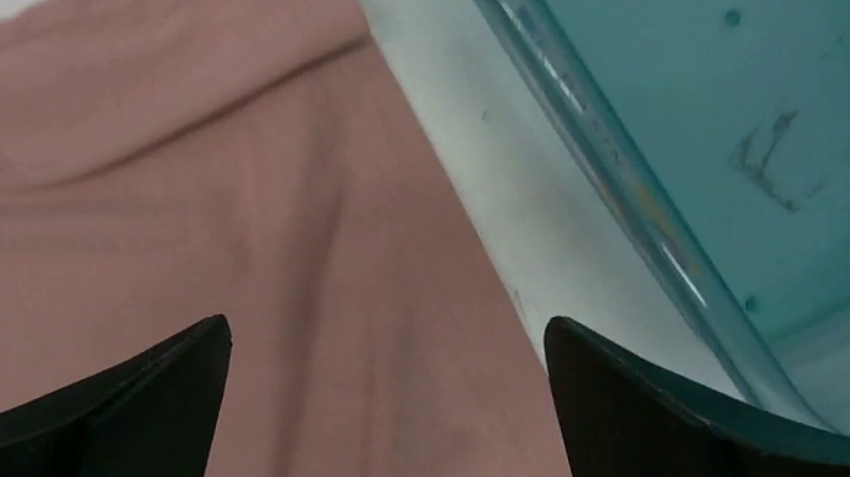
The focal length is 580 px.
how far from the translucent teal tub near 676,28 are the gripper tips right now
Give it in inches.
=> 8.4 in from the fingertips.
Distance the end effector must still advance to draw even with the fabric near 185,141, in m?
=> About 0.116 m, forward only.
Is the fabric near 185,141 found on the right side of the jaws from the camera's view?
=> No.
